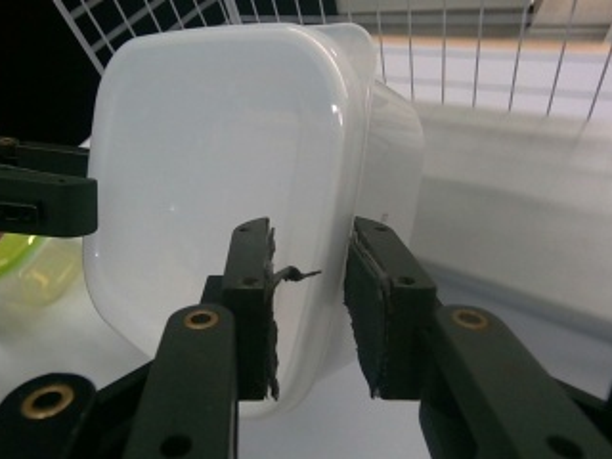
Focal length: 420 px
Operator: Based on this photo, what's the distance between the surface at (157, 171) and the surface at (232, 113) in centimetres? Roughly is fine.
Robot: 4
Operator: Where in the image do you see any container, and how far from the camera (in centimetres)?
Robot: (222, 163), 14 cm
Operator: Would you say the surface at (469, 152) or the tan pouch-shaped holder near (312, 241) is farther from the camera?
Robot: Not in the image
